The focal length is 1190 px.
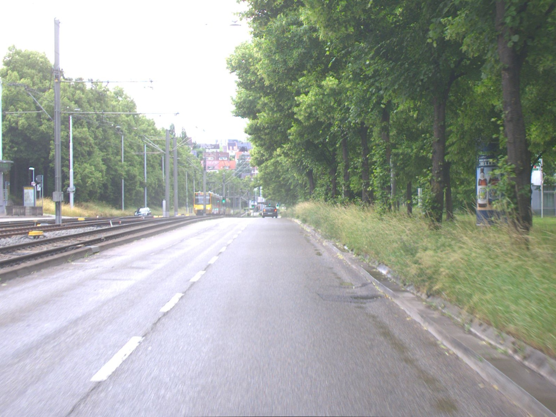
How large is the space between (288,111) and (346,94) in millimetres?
11624

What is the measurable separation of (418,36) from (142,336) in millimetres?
16936

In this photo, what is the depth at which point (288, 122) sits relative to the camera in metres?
58.9

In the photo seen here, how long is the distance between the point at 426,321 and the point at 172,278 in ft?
28.1

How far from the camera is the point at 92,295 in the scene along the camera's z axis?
59.8 ft

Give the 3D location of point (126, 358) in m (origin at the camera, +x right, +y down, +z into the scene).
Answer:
(-1.43, 1.41, 11.29)

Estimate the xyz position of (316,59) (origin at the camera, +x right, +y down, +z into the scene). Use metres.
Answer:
(0.93, -3.56, 28.70)

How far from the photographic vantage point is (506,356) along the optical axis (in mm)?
10711

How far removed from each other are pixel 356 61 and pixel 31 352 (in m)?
19.8

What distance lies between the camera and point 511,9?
1642 centimetres

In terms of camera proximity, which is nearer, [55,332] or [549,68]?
[55,332]

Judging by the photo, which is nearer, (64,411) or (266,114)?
(64,411)

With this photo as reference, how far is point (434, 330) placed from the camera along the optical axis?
1373cm

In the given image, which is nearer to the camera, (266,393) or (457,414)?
(457,414)

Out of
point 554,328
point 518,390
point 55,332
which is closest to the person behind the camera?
point 518,390

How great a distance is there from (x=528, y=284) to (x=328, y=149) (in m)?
54.7

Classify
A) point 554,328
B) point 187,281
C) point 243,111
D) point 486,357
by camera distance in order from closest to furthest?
point 554,328 < point 486,357 < point 187,281 < point 243,111

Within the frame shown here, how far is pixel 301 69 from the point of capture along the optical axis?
28.9m

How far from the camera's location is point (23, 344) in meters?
12.2

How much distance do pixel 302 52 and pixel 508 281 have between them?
55.2ft

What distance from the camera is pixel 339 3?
66.0 feet

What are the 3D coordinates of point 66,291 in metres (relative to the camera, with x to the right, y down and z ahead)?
(-3.40, 1.33, 19.18)

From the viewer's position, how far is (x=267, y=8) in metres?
19.3
